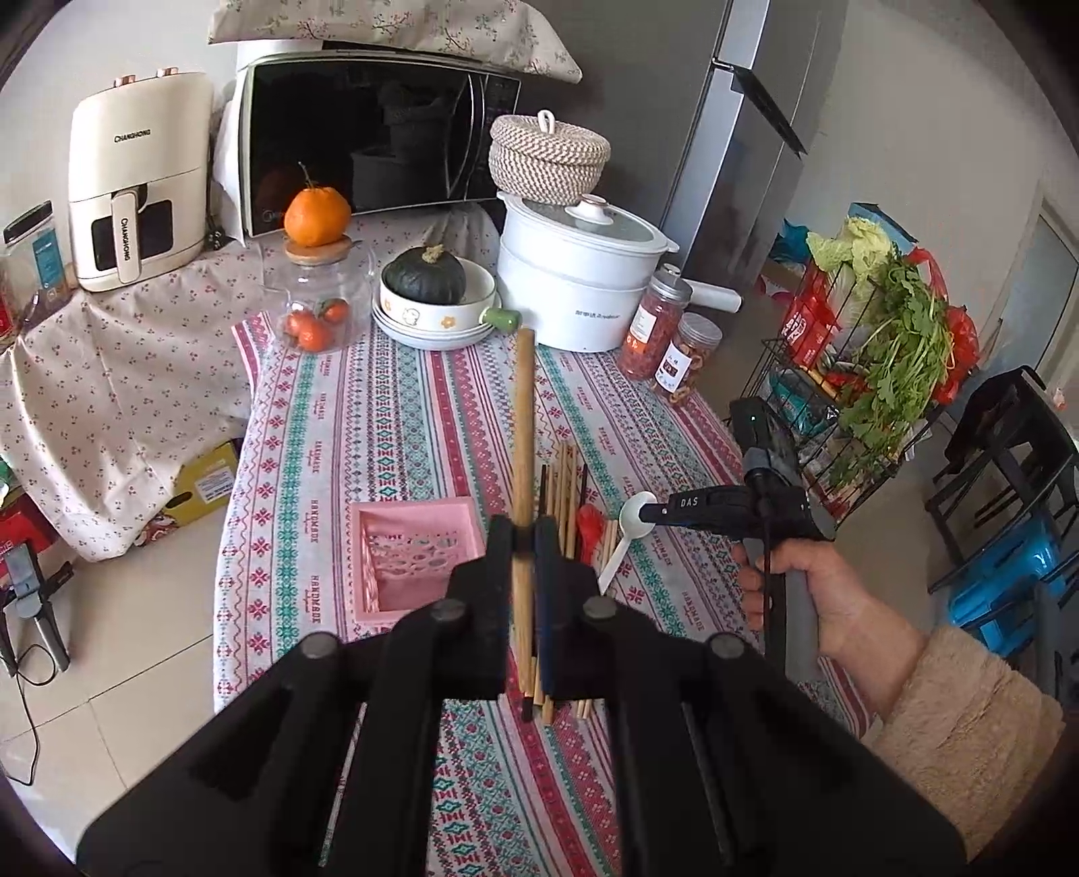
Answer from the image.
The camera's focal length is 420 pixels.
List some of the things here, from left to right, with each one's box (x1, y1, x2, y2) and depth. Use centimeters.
- black microwave oven: [239, 43, 520, 235], 45.8 cm
- glass jar: [270, 237, 375, 353], 43.3 cm
- orange fruit: [284, 176, 351, 247], 37.4 cm
- orange fruit: [297, 318, 335, 353], 44.9 cm
- orange fruit: [321, 299, 349, 324], 49.5 cm
- pink plastic basket: [350, 497, 485, 625], 26.8 cm
- white bowl: [378, 258, 519, 335], 48.0 cm
- dark green pumpkin: [382, 244, 466, 305], 45.9 cm
- woven basket: [488, 110, 610, 205], 44.4 cm
- white electric pot: [497, 192, 741, 352], 47.3 cm
- red plastic spoon: [577, 503, 605, 564], 36.9 cm
- glass jar: [617, 264, 692, 380], 49.4 cm
- glass jar: [651, 312, 722, 405], 46.2 cm

